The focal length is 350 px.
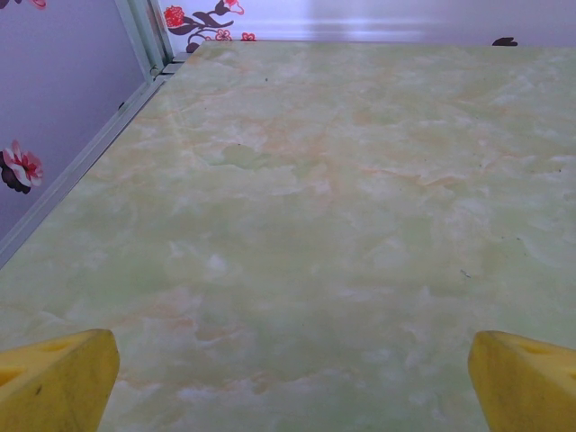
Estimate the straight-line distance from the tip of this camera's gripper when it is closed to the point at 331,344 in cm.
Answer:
8.3

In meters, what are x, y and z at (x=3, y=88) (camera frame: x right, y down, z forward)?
(-0.227, -0.101, 0.279)

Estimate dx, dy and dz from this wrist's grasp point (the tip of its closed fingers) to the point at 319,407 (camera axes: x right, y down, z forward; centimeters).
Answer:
(1.3, 5.3, 5.6)

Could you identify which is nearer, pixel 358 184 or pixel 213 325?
pixel 213 325

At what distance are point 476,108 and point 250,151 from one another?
191 mm

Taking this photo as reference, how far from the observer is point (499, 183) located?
0.233 metres

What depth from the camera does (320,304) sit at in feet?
0.602

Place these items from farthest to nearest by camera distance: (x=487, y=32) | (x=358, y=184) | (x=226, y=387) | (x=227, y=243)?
1. (x=487, y=32)
2. (x=358, y=184)
3. (x=227, y=243)
4. (x=226, y=387)

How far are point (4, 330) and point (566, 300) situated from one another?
291 millimetres

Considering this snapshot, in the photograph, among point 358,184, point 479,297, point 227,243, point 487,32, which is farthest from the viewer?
point 487,32

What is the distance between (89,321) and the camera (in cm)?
18.6

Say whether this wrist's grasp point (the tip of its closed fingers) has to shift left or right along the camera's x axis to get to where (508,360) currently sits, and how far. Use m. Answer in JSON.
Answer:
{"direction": "right", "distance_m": 0.048}

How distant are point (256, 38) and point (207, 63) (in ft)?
0.256

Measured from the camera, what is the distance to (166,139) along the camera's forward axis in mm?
294

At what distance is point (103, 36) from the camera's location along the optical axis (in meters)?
0.375

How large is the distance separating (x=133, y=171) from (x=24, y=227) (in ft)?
0.346

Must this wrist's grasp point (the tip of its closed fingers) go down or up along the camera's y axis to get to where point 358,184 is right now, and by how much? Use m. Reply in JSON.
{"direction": "up", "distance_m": 0.051}

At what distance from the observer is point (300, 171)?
0.255 m

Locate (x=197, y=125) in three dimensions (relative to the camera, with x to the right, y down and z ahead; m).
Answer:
(-0.078, -0.078, 0.305)

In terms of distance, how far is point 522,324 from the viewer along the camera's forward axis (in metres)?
0.169

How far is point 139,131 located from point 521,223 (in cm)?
29.5

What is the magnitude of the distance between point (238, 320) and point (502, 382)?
126mm

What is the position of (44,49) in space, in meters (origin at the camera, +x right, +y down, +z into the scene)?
(-0.216, -0.147, 0.310)

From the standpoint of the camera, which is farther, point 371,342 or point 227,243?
point 227,243

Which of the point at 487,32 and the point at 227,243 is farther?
the point at 487,32

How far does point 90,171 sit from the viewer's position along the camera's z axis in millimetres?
272

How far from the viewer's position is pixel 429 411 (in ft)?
0.482
